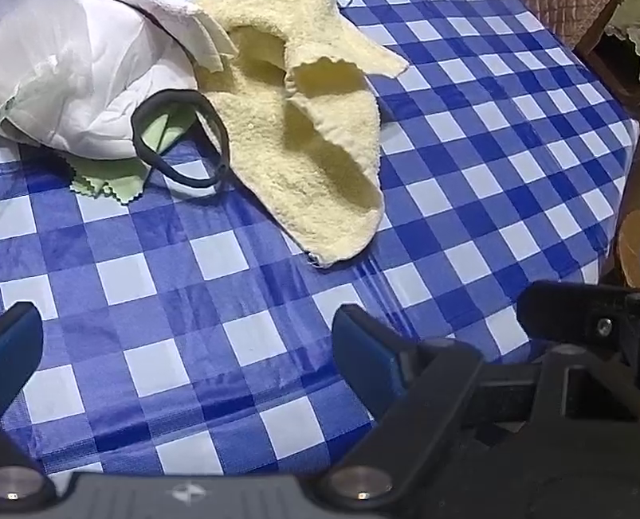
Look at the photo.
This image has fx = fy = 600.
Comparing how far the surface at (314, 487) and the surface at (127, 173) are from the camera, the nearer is the surface at (314, 487).
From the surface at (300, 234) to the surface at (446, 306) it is 106mm.
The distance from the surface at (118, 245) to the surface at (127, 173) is 48mm.
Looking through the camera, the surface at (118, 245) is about 328mm away.
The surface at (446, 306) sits 377mm from the camera.
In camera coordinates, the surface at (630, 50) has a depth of 2020mm.
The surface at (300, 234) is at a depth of 365mm.
